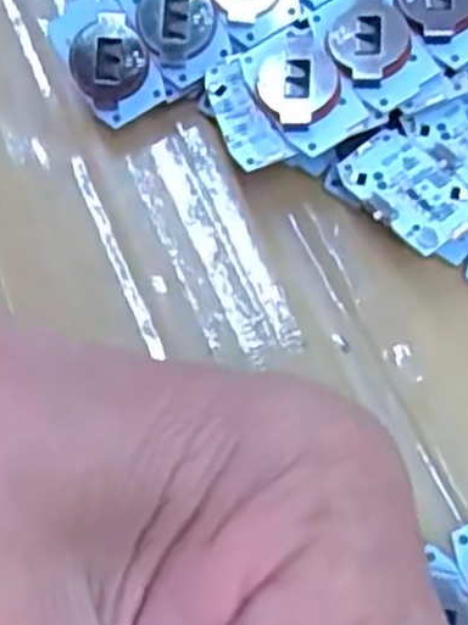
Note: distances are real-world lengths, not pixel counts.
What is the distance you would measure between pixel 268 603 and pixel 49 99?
15.2 centimetres

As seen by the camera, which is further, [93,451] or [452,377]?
[452,377]

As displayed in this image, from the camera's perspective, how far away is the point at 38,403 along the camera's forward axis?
0.110m

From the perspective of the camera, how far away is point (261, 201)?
210 mm

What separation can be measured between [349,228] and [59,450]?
114 millimetres

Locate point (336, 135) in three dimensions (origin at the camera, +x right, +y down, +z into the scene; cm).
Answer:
(2.2, -3.8, 19.5)

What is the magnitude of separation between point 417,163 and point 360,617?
114mm

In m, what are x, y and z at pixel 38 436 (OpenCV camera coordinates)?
(-0.023, 0.014, 0.108)

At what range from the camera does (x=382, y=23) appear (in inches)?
7.71

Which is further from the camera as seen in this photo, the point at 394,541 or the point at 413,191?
the point at 413,191

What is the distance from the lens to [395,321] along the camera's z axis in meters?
0.200

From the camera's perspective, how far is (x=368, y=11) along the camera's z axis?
19.7 centimetres

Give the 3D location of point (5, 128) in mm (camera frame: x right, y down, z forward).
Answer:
(-57, -46, 222)

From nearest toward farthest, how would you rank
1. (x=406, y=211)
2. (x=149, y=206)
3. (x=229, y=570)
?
1. (x=229, y=570)
2. (x=406, y=211)
3. (x=149, y=206)

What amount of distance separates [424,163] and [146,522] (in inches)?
4.53

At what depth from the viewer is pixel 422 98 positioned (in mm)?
196

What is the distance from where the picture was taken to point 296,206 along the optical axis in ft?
0.684

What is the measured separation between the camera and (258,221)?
0.209m

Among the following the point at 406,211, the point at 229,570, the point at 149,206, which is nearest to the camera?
the point at 229,570

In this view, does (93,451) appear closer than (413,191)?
Yes

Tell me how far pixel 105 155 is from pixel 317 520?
0.434ft

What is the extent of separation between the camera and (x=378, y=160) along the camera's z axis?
0.197 metres
